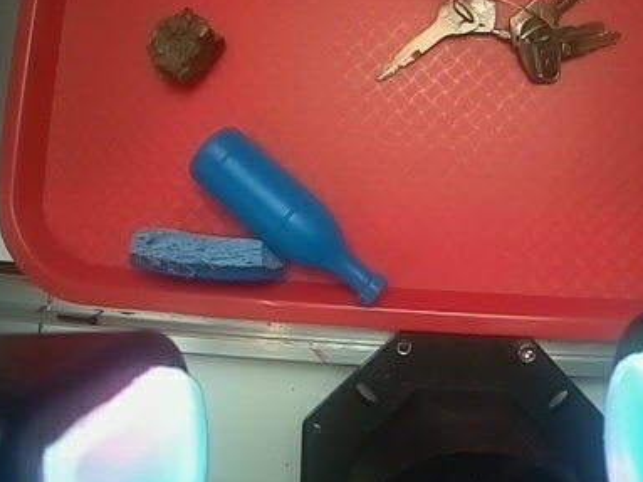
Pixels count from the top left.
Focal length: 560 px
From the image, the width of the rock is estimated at 3.4 cm.
